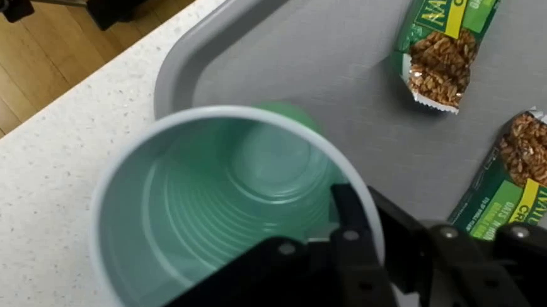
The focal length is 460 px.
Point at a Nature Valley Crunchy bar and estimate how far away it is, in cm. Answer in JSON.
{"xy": [454, 5], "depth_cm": 23.9}
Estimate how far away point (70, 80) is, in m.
1.165
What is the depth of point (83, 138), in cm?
30.2
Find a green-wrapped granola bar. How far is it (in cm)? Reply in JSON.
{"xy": [524, 174], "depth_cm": 26.6}
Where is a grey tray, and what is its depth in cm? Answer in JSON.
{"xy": [292, 45], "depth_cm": 27.5}
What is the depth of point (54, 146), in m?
0.305
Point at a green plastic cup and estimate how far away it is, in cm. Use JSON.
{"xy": [218, 182], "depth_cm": 23.1}
